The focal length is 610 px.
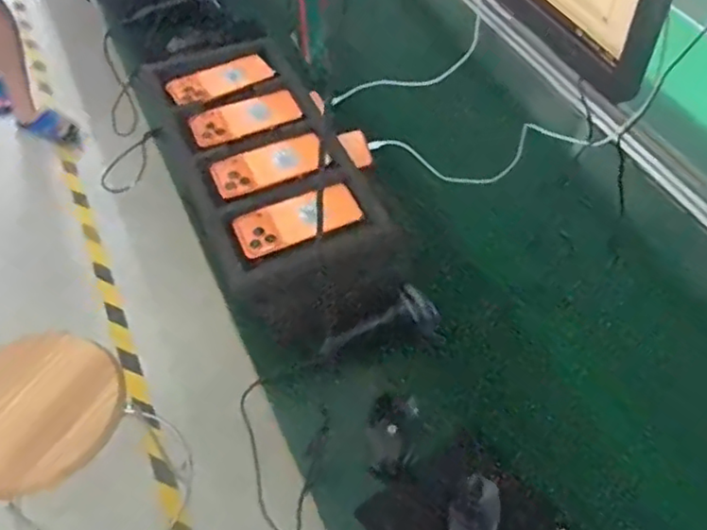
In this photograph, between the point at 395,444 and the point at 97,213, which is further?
the point at 97,213

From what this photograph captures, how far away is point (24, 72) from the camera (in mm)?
2049

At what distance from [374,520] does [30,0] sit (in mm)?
2391

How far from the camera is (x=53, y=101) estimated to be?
203.0 cm

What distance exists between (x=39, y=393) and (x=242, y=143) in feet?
1.867

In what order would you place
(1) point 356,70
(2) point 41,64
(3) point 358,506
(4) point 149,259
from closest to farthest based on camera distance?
(3) point 358,506, (1) point 356,70, (4) point 149,259, (2) point 41,64

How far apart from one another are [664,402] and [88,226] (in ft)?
5.257

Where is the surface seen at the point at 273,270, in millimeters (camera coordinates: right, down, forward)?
(-96, 7, 765)

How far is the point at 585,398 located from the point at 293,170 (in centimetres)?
49.9

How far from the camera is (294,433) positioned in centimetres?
76.9

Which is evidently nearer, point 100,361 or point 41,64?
point 100,361

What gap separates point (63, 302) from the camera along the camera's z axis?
1.672 m

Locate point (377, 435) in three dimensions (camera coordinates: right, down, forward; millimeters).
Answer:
(32, 215, 775)

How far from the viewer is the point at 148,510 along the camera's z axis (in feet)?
4.575

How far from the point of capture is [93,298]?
168.0 cm

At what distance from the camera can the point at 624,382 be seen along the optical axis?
2.530 feet

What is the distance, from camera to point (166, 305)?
70.44 inches

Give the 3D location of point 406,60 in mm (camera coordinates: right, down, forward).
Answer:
(110, -415, 1235)

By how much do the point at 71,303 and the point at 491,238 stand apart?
1.223 meters

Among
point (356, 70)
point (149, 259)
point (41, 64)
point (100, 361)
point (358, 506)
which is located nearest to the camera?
point (358, 506)

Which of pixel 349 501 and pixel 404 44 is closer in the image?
pixel 349 501

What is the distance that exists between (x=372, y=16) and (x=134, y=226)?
96.4cm

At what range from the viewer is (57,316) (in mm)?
1652
